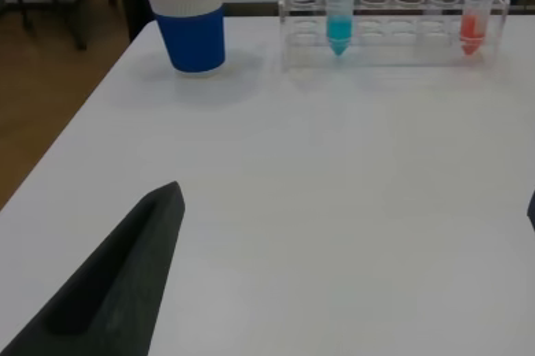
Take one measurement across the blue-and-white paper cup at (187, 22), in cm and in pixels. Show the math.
True size: about 6.3 cm
Endpoints: (158, 23), (222, 21)
Apparent size = sqrt((222 - 158)^2 + (23 - 21)^2) = 64 px
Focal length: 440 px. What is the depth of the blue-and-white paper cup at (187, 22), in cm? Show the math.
Depth = focal length * true size / apparent size = 440 * 6.3 / 64 = 43.3 cm
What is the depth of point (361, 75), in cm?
48.3
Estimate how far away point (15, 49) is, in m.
2.30
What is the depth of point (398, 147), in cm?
38.7
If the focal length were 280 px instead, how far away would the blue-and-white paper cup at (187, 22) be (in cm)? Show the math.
Depth = focal length * true size / apparent size = 280 * 6.3 / 64 = 27.6 cm
